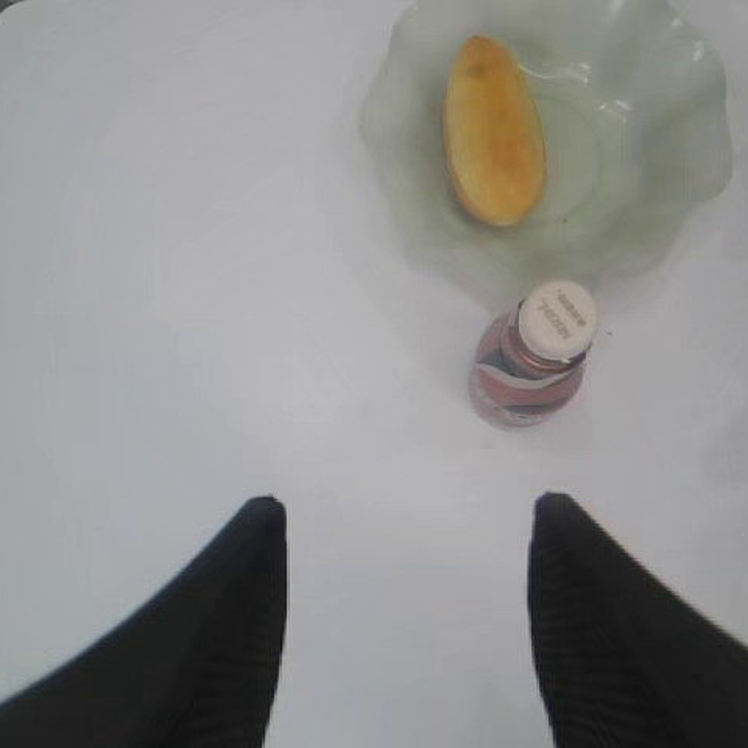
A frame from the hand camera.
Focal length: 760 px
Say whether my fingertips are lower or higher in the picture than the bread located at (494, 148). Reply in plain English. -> The fingertips are lower in the picture.
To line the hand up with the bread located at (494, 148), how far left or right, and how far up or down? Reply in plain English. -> 53 millimeters to the right and 21 millimeters up, roughly.
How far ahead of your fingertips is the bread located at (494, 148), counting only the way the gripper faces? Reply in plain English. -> Roughly 353 millimeters ahead of the tips.
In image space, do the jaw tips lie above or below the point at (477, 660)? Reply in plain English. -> In the 2D image, the jaw tips are above the point at (477, 660).
